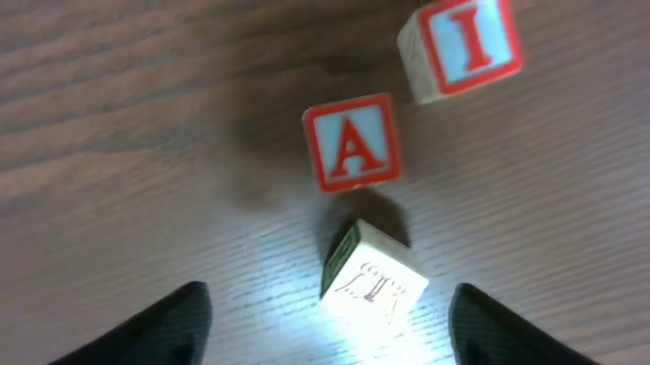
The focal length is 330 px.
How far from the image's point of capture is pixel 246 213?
0.149 meters

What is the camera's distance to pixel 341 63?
138 mm

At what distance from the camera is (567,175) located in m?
0.144

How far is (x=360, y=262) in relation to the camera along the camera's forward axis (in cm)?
12.0

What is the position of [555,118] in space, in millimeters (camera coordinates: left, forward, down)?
(-98, 140, -28)

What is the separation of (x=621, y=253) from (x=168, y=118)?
0.213 meters

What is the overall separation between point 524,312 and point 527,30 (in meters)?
0.126

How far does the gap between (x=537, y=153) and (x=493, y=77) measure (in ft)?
0.179

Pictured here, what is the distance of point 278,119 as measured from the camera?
0.465 ft

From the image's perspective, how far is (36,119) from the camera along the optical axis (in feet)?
0.469

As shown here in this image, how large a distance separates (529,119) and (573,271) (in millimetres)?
74

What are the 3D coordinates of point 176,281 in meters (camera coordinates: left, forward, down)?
(0.071, 0.154, 0.046)

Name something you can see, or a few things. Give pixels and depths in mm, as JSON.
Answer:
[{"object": "pale block", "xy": [373, 278], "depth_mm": 121}]

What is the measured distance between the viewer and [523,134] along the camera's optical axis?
14.2 centimetres

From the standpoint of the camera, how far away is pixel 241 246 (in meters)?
0.151
